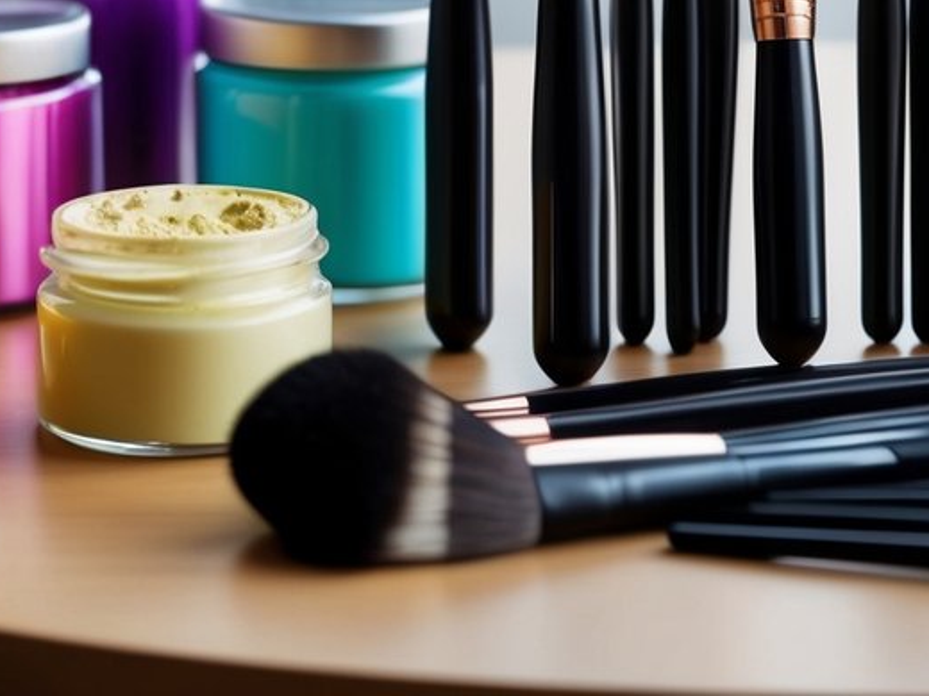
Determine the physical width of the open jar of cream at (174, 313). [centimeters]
5.4 centimetres
